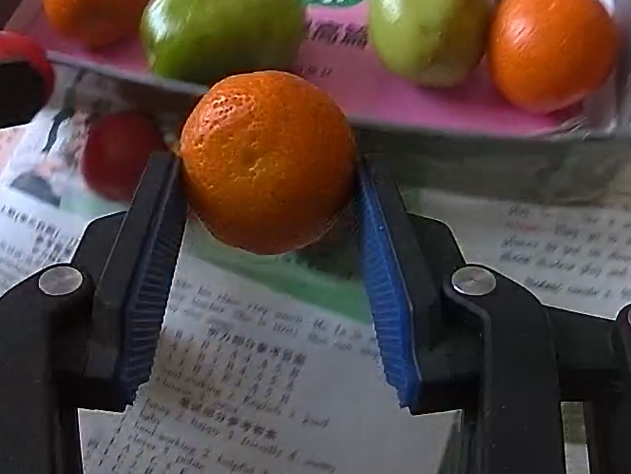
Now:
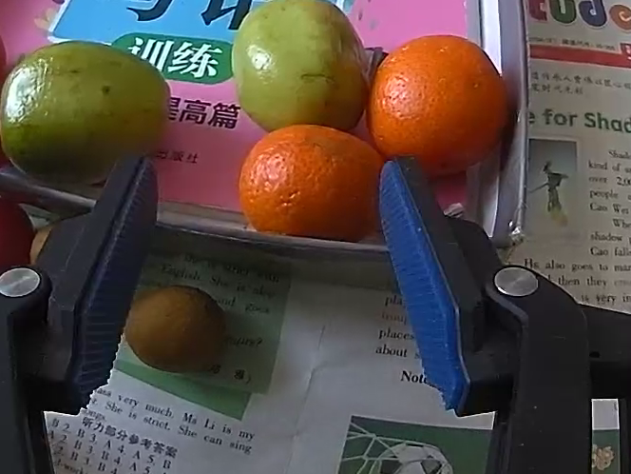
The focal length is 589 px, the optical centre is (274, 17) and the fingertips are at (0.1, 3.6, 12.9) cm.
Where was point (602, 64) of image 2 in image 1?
out of view
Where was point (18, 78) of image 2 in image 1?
out of view
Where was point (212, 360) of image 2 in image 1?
[345, 267]
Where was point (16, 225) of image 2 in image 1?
[149, 138]
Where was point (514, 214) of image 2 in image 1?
out of view
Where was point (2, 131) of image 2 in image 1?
[148, 48]
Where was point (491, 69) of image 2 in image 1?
[601, 8]
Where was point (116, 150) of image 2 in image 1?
[258, 62]
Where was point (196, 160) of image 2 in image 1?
[330, 74]
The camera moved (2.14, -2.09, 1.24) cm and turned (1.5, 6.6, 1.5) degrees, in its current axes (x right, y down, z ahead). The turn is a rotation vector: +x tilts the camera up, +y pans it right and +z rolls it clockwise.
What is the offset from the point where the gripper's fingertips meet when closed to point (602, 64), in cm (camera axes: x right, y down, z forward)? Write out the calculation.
In image 1: out of view, so can't triangulate
Depth ≈ 20.0 cm
Right of the camera ≈ 12.6 cm
Down from the camera ≈ 1.8 cm
From the fingertips = (right, down, depth) − fingertips = (12.6, 1.8, 20.0) − (0.1, 3.6, 12.9) = (12.5, -1.8, 7.1) cm
Between the fingers? no
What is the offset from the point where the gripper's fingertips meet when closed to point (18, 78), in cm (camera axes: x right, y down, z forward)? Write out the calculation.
In image 1: out of view, so can't triangulate
Depth ≈ 16.3 cm
Right of the camera ≈ -7.6 cm
Down from the camera ≈ 1.8 cm
From the fingertips = (right, down, depth) − fingertips = (-7.6, 1.8, 16.3) − (0.1, 3.6, 12.9) = (-7.7, -1.8, 3.4) cm
Between the fingers? no
